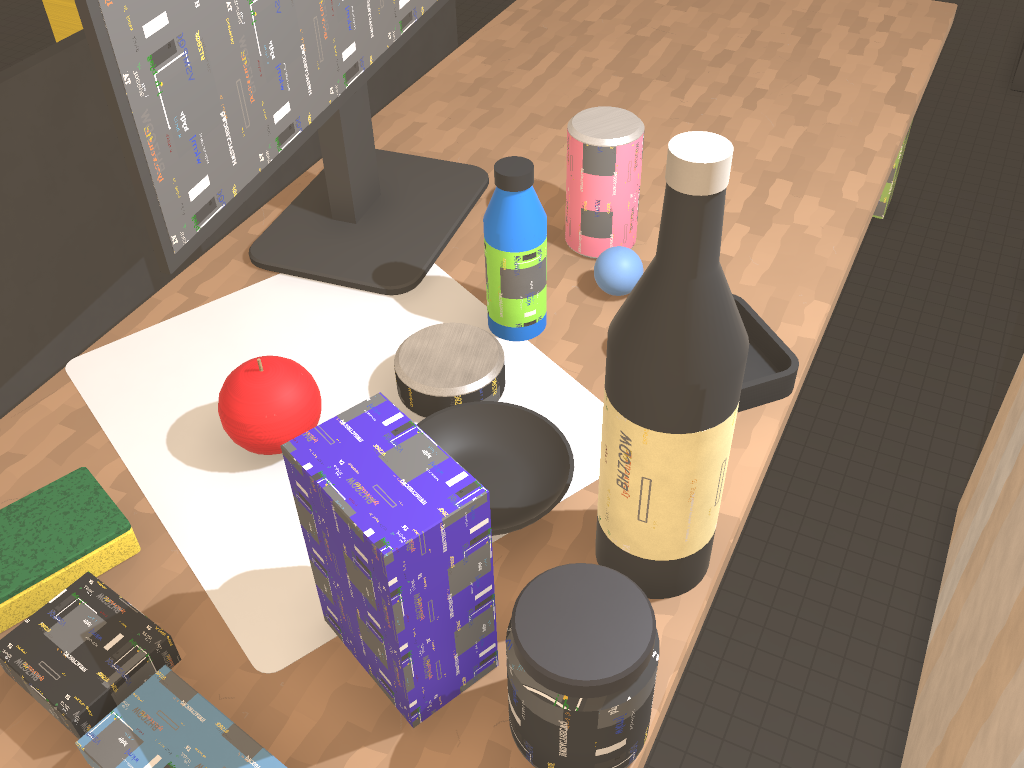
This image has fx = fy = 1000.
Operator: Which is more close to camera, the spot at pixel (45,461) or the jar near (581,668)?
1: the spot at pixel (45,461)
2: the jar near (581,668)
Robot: 2
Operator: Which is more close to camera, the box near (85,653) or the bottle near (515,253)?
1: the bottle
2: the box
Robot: 2
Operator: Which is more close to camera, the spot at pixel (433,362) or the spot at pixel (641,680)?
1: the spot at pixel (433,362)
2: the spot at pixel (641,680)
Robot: 2
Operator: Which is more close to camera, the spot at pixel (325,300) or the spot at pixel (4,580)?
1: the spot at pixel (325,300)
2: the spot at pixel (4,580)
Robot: 2
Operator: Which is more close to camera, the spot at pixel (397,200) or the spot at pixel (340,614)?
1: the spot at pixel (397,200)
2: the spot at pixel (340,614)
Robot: 2
